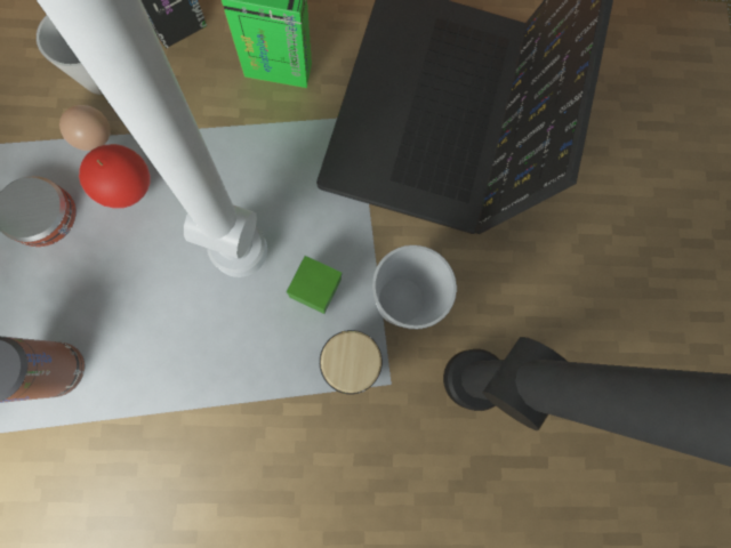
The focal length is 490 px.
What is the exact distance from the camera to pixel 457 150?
26.42 inches

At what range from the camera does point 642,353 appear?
64.6 cm

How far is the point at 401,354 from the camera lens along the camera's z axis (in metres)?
0.625

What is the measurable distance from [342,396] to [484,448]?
0.190 m

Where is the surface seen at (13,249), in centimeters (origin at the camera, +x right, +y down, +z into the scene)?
(-44.9, -3.1, 61.9)

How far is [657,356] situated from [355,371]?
42.1cm

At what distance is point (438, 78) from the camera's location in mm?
692

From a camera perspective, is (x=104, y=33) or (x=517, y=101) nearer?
(x=104, y=33)

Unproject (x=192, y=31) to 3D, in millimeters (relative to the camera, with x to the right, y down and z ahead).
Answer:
(-246, -344, 689)

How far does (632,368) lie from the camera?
29.9 centimetres

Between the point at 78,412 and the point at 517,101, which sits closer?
the point at 78,412

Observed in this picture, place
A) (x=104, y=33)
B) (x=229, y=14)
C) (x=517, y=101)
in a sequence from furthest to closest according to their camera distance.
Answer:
(x=517, y=101) > (x=229, y=14) > (x=104, y=33)

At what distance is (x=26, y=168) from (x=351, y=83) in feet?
1.467

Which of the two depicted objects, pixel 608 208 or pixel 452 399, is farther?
pixel 608 208

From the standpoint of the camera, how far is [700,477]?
2.031ft

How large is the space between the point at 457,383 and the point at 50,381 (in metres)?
0.457

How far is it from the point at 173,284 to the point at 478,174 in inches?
16.98

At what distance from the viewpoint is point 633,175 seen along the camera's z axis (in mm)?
696

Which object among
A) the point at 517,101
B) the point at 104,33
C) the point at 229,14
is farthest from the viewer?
the point at 517,101

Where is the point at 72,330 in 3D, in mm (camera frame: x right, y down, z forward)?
(-365, 70, 604)

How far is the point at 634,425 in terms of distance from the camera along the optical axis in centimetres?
27.5

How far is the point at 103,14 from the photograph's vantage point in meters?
0.218

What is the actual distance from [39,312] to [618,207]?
0.781 metres
